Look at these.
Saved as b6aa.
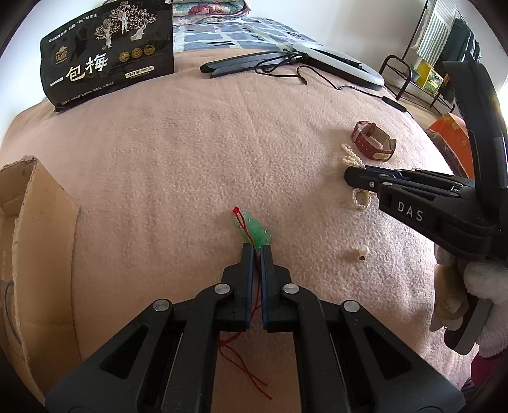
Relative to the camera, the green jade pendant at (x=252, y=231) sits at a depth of 13 centimeters.
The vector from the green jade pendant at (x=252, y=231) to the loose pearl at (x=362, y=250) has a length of 9 centimeters.
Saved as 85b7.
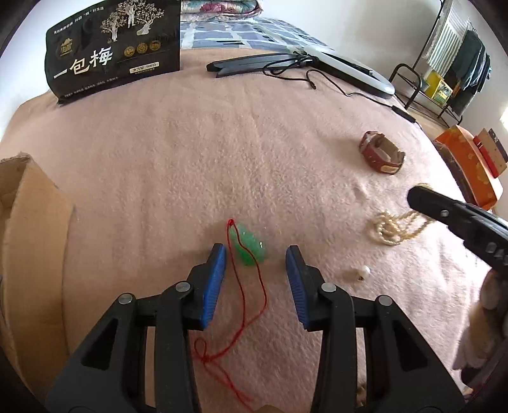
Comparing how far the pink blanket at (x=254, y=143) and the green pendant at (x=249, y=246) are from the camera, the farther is the pink blanket.
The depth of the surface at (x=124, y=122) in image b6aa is 17 centimeters.
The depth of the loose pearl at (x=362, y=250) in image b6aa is 13 centimeters.
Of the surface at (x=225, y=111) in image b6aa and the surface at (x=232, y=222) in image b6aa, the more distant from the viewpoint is the surface at (x=225, y=111) in image b6aa.
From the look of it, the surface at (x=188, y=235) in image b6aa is 12 centimeters from the camera.
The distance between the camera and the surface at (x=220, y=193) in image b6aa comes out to 14 centimeters.
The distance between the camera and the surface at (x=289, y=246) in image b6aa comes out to 13 centimeters.
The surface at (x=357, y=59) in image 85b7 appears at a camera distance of 125 centimeters.
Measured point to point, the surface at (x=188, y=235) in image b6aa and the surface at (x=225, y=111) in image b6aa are 14 centimeters apart.
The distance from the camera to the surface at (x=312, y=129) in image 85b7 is 20 centimeters.
